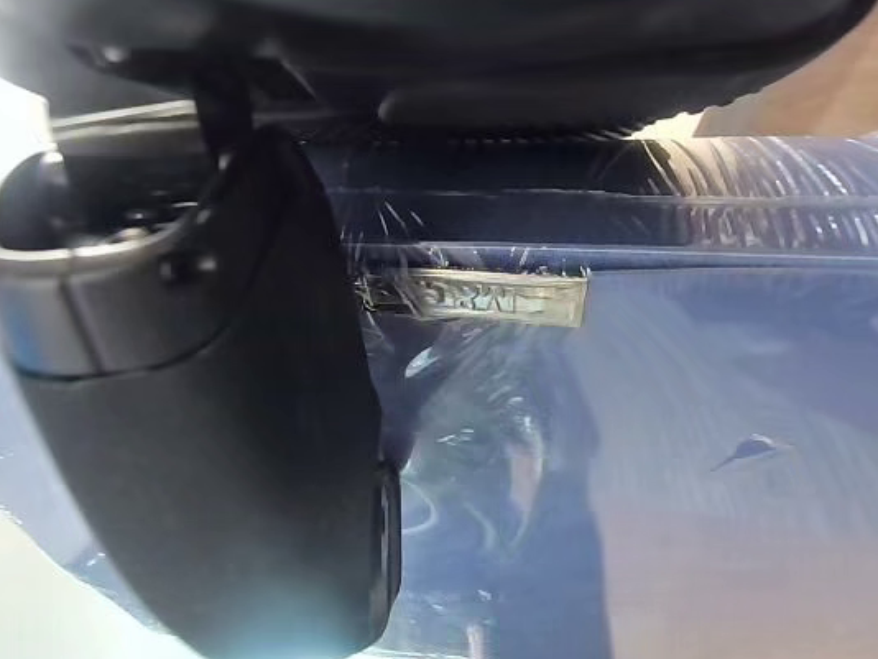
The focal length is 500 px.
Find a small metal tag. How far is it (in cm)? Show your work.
Position in the image: (543, 299)
Endpoints: (370, 291), (584, 302)
Apparent span = √((584 − 370)² + (302 − 291)²) = 214 px
Actual span ≈ 3.6 cm
Distance from the camera = focal length × actual span ÷ apparent span = 500 × 3.6 ÷ 214 = 8.4 cm
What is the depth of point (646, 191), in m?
0.083
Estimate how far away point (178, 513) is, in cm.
5.9
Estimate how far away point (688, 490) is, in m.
0.100
